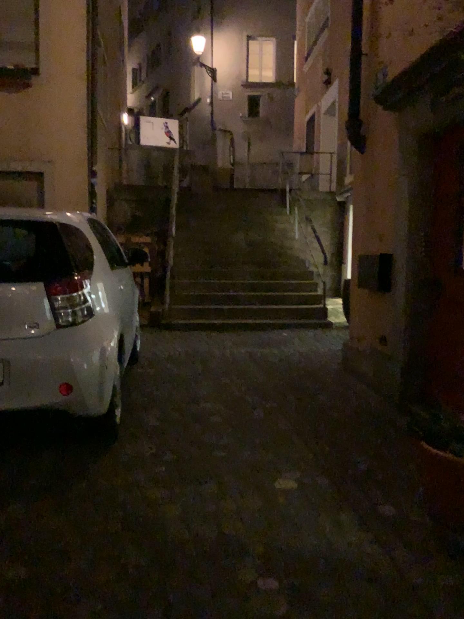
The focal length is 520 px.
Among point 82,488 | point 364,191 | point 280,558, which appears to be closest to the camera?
point 280,558

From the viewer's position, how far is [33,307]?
9.23 ft

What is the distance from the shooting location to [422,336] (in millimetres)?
3785

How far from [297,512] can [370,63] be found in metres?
3.60

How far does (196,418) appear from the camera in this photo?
3.61m

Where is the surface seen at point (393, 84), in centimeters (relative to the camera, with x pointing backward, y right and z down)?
(-231, 73, -98)

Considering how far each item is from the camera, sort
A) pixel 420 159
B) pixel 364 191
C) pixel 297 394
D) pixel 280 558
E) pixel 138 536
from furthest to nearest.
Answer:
1. pixel 364 191
2. pixel 297 394
3. pixel 420 159
4. pixel 138 536
5. pixel 280 558

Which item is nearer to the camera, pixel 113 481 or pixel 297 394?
pixel 113 481

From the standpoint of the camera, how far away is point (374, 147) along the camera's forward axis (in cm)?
429

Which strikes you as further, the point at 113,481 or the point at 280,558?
the point at 113,481

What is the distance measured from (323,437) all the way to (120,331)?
2213mm

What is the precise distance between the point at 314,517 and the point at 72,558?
1.07 m

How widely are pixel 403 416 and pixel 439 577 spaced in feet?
5.40

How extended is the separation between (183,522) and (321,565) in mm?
653

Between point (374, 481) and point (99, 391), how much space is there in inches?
61.8

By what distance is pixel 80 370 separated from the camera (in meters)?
2.79

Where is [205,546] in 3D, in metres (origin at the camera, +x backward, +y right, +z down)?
(-2.18, -0.11, 1.03)

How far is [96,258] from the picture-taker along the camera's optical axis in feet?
10.7

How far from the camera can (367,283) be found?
443 cm

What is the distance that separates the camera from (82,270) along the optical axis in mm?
3102

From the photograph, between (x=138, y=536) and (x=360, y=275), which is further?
(x=360, y=275)

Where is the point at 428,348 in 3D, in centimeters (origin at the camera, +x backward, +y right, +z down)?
(-374, 143, 33)

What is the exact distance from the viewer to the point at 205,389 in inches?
169
